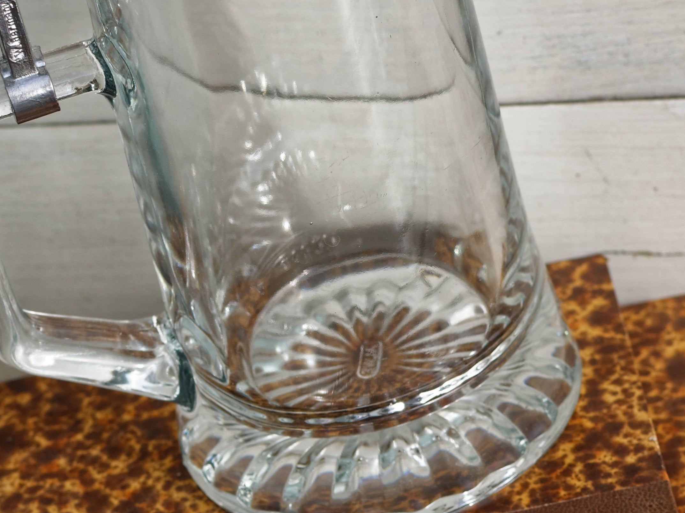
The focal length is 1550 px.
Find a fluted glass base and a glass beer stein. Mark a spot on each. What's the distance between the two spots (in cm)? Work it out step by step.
Fluted glass base: at (397, 451), depth ≈ 37.1 cm
Glass beer stein: at (281, 152), depth ≈ 36.0 cm
Gap across the image ≈ 7.7 cm
Depth gap = 37.1 − 36.0 = 1.1 cm
Total distance = √(gap across the image² + depth gap²) = √(7.7² + 1.1²) = 7.8 cm
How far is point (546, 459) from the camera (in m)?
0.38
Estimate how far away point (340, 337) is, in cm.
39.0
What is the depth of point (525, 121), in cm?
44.0
